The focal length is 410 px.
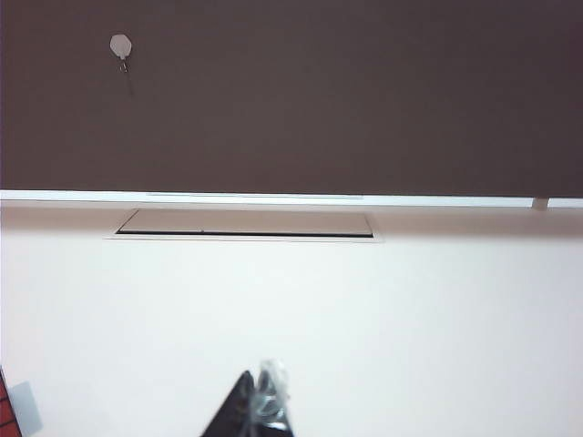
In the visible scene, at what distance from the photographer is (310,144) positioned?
0.671 meters

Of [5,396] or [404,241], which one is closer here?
[5,396]

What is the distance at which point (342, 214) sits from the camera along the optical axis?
2.240 feet

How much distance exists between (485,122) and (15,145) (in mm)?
751

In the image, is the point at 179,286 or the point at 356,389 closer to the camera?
the point at 356,389

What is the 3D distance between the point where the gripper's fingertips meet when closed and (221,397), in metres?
0.252

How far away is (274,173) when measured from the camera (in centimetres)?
69.1

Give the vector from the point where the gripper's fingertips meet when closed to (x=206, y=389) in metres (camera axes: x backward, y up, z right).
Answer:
(-0.233, -0.099, -0.063)

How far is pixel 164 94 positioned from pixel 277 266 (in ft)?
1.085

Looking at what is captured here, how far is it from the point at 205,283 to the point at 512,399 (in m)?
0.318

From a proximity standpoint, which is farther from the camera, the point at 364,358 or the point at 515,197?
the point at 515,197

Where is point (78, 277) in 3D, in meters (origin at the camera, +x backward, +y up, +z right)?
(-0.484, -0.070, -0.253)

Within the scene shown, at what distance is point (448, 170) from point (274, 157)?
29.0 cm

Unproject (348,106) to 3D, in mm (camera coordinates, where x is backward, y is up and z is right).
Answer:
(-648, 172, 81)

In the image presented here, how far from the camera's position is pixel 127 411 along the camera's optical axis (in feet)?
1.008

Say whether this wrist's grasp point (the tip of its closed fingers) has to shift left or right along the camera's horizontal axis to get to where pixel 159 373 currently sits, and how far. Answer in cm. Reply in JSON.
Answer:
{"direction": "left", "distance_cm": 10.4}

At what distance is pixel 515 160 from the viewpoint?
0.686 m

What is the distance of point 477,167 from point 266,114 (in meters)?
0.359

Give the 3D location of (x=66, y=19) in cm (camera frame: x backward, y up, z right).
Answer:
(-59.6, 28.4, -33.1)

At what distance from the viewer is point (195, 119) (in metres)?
0.654

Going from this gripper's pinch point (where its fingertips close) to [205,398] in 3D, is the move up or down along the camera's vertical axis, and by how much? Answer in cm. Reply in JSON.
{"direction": "down", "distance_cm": 10.2}

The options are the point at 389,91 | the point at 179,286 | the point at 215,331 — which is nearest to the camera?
the point at 215,331

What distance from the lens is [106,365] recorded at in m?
0.350

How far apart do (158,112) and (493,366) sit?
0.564 meters

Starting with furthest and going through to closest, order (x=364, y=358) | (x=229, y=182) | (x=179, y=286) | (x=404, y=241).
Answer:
1. (x=229, y=182)
2. (x=404, y=241)
3. (x=179, y=286)
4. (x=364, y=358)

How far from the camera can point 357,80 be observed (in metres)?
0.632

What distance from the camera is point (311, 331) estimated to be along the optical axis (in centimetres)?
39.8
